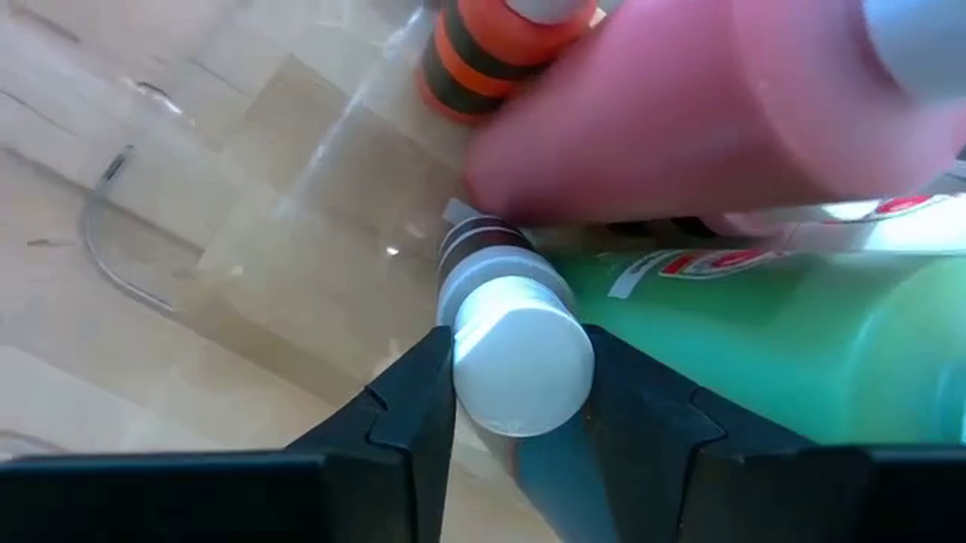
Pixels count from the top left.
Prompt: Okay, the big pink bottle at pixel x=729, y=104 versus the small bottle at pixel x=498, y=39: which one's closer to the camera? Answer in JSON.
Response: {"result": "big pink bottle"}

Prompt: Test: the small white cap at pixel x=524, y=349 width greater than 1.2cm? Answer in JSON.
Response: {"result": true}

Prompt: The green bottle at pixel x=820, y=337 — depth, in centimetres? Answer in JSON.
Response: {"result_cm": 7.6}

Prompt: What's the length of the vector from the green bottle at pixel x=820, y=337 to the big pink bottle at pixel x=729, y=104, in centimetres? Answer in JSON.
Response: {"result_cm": 3.9}

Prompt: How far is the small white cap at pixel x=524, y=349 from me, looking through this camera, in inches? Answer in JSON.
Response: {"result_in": 3.5}

